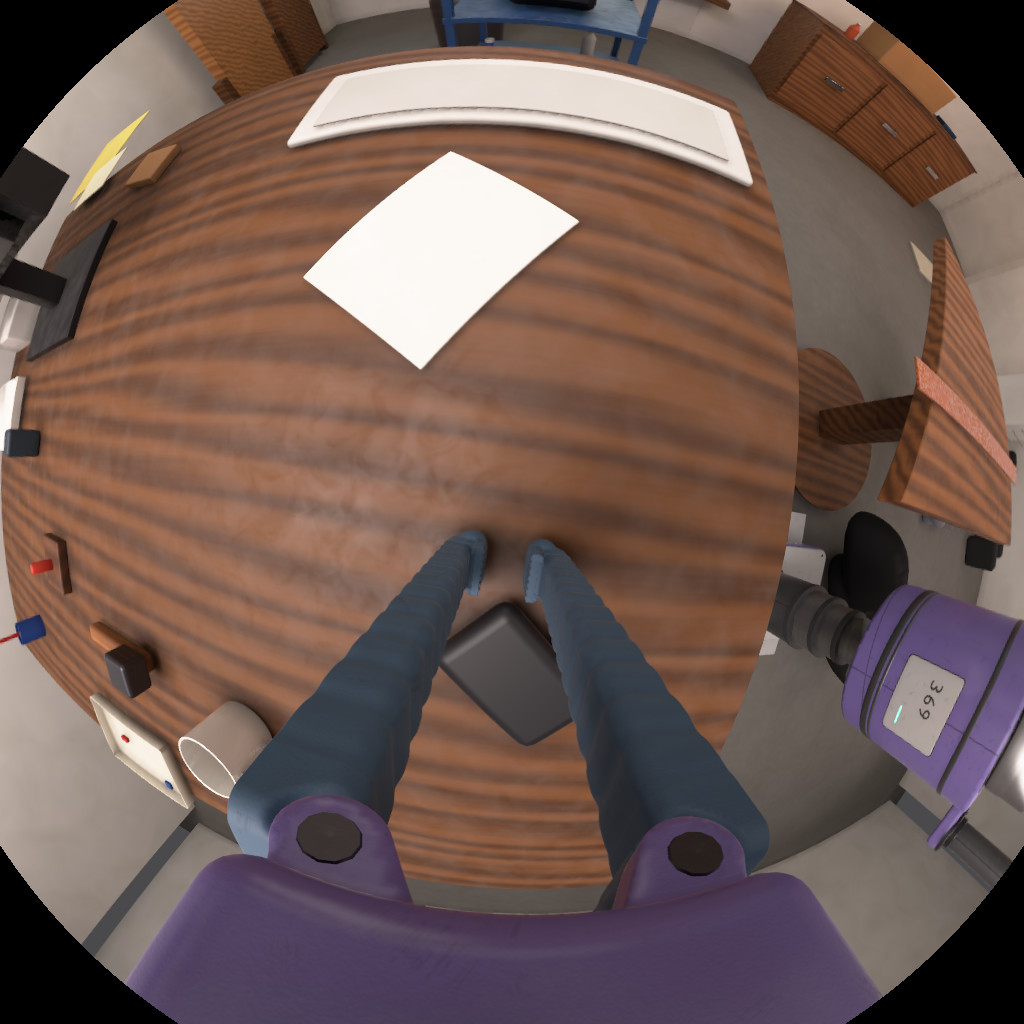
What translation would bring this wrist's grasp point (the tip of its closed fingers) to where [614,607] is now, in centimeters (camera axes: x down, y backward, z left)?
(4.3, -1.9, -9.9)

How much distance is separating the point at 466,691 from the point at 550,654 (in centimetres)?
8.1

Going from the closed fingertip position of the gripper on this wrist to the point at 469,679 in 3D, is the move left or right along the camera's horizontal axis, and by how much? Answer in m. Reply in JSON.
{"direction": "left", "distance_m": 0.031}

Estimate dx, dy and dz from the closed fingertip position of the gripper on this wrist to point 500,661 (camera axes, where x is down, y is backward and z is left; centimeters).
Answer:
(8.1, 1.0, 0.4)

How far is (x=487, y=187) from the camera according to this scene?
27.3 centimetres

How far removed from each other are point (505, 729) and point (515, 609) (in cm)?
12.1

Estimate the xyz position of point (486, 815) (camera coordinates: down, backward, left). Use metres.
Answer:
(0.370, -0.342, 0.031)

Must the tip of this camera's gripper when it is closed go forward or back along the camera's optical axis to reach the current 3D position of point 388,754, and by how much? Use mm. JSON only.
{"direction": "back", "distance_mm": 236}

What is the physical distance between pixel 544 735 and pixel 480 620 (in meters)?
0.131

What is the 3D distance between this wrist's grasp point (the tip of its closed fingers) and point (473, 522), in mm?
45

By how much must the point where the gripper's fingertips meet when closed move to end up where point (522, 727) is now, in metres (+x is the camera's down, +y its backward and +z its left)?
(0.153, 0.003, -0.015)

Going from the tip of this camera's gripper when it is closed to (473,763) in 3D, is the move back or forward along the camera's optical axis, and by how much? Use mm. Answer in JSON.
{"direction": "forward", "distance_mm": 33}

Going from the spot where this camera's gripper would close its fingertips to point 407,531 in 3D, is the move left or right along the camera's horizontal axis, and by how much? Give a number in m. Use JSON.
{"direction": "left", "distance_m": 0.084}

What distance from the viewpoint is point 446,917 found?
2.0 centimetres

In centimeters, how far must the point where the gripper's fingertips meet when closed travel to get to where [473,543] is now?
3.6

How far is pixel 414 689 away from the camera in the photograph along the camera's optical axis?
0.095 m

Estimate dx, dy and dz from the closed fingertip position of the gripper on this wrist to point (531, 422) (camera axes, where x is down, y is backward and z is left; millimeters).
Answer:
(-119, -3, -22)

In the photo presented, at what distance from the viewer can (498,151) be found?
27.2cm

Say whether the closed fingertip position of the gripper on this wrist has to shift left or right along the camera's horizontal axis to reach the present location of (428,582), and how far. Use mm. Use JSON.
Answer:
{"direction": "left", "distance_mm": 35}

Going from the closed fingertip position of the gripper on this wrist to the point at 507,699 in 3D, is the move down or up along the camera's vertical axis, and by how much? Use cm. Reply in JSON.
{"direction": "down", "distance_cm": 12.0}
